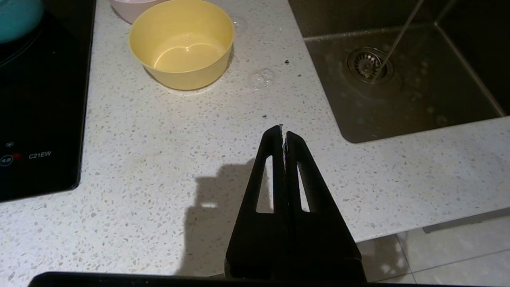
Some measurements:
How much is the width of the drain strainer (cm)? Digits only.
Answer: 11.4
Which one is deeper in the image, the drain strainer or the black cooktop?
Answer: drain strainer
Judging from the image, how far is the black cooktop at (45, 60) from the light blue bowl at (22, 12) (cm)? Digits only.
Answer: 6.6
